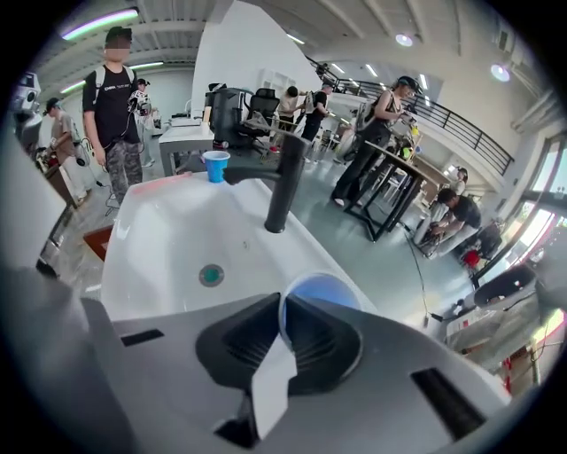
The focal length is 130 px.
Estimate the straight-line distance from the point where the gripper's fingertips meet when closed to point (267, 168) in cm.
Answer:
16.7

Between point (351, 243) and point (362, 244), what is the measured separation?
0.138m

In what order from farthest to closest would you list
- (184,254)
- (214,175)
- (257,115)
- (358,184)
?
(257,115), (358,184), (214,175), (184,254)

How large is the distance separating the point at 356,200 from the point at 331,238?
0.548m

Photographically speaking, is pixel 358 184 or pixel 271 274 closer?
pixel 271 274

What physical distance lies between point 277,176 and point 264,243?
12.9 cm

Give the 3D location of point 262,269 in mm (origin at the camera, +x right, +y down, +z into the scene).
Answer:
(-44, 77, 237)

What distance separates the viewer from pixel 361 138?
1126 millimetres

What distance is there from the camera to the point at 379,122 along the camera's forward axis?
0.923 m

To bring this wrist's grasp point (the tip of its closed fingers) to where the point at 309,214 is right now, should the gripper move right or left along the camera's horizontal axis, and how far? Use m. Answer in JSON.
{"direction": "right", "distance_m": 0.230}

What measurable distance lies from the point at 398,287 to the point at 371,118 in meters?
1.600

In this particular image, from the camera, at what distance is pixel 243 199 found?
33.7cm

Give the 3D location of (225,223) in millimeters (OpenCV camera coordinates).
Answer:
(-149, -9, 309)

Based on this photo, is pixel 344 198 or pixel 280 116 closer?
pixel 344 198

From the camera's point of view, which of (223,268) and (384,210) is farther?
(384,210)

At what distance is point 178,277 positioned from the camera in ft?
0.802

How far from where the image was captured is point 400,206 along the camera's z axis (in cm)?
95.1

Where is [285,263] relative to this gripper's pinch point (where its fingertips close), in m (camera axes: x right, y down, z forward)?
(0.006, 0.013, 0.129)

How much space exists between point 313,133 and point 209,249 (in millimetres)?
2758

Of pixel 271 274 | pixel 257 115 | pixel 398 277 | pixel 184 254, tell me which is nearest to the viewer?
pixel 271 274

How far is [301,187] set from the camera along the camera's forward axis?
1646 millimetres

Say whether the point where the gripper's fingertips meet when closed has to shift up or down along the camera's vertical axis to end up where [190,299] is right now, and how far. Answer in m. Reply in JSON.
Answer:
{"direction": "down", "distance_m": 0.100}

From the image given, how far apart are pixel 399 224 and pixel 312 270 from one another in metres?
2.224

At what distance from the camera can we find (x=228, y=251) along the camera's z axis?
30.4 centimetres

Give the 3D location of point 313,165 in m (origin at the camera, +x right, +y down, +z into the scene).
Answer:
(0.538, -1.251, 2.516)

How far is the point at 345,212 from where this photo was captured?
1464 mm

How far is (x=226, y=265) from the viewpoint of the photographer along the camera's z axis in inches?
11.75
